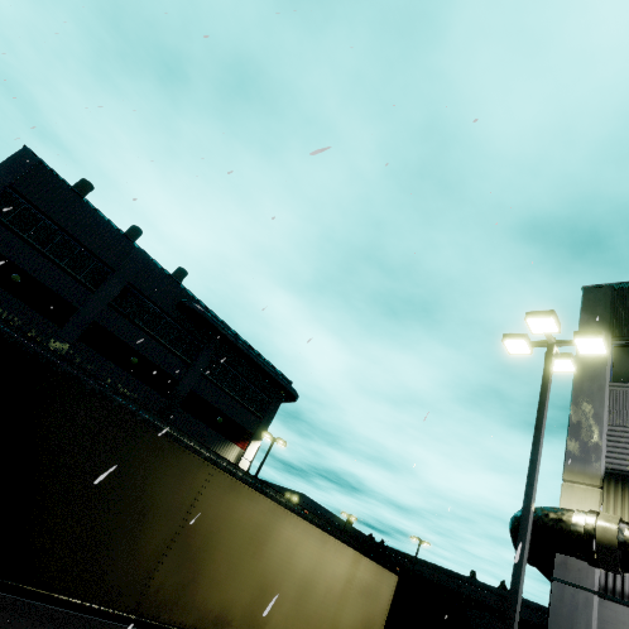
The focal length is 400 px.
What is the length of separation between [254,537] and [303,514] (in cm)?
137

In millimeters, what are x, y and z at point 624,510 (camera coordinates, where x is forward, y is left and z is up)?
(9925, -8061, -5097)

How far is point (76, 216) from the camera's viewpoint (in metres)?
26.2

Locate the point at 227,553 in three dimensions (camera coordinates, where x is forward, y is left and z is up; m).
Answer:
(8.19, 1.66, -4.71)

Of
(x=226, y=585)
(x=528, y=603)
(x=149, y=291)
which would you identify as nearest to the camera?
(x=226, y=585)

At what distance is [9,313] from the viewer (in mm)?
23671

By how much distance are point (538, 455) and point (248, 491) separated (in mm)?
6371

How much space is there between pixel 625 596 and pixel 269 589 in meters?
8.22

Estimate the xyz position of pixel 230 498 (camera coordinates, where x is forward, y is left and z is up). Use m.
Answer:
(8.30, 1.63, -3.67)

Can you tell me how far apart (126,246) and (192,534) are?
79.9 ft

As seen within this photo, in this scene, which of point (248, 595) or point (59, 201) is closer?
point (248, 595)

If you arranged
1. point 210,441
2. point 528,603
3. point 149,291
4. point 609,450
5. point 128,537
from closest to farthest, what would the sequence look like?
point 128,537
point 609,450
point 149,291
point 210,441
point 528,603

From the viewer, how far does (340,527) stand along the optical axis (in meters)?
67.0

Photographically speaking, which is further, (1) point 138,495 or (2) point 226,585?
(2) point 226,585

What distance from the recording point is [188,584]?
7.62m

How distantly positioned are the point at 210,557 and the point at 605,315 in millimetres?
14084

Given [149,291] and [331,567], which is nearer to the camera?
[331,567]

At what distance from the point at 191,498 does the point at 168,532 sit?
2.04 ft

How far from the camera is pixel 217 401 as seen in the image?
32019mm

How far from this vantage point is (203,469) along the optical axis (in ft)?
26.1

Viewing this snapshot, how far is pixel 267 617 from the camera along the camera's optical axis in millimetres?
8723

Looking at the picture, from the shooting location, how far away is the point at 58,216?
25.5m

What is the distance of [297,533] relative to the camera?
942 centimetres
